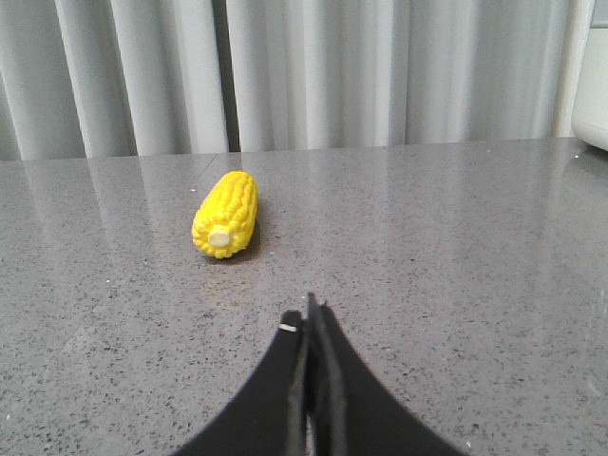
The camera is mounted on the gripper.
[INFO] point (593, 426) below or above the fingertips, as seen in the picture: below
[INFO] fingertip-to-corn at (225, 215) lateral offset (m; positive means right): -0.07
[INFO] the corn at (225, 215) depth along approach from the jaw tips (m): 0.26
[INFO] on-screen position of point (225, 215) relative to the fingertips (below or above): above
